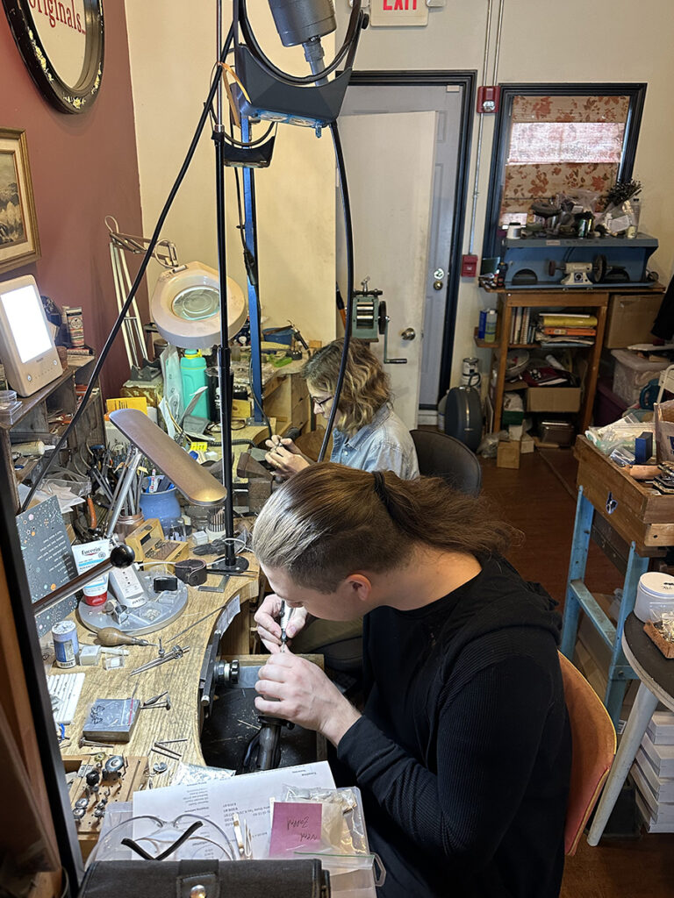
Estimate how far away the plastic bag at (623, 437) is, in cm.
205.1
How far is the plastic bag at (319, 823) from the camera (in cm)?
94.2
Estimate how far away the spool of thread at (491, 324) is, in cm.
431.2
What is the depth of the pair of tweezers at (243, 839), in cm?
89.6
